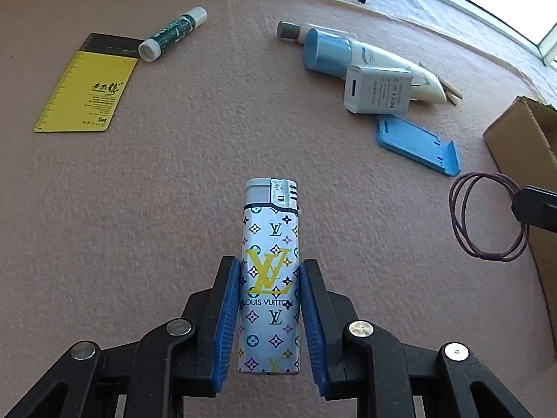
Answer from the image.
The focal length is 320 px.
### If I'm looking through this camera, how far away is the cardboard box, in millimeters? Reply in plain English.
That's 223 mm.

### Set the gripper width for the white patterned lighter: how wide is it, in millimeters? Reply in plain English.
21 mm or so.

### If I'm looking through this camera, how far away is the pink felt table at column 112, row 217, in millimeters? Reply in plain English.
147 mm from the camera.

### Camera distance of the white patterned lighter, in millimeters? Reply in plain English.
117 mm or so.

